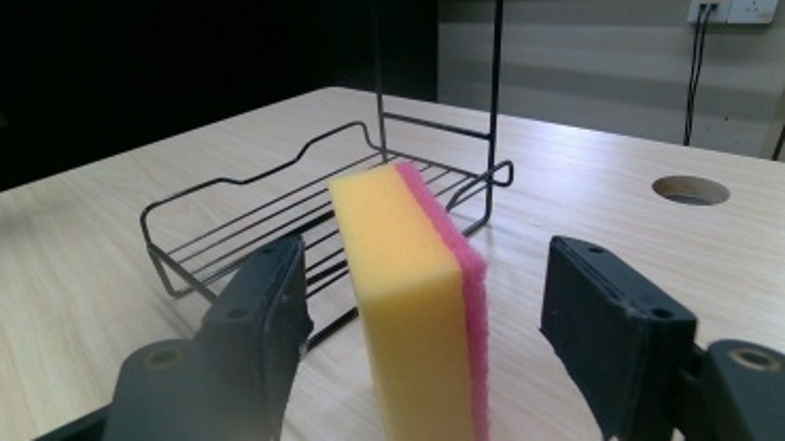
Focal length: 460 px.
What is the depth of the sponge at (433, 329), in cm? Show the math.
Physical span ≈ 3.0 cm
Endpoints: (369, 345), (484, 318)
Span in pixels = sqrt((484 - 369)^2 + (345 - 318)^2) = 118 px
Distance = focal length * physical span / span in pixels = 460 * 3.0 / 118 = 11.7 cm
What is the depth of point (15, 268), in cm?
35.6
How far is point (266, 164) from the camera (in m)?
0.478
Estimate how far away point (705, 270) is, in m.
0.262
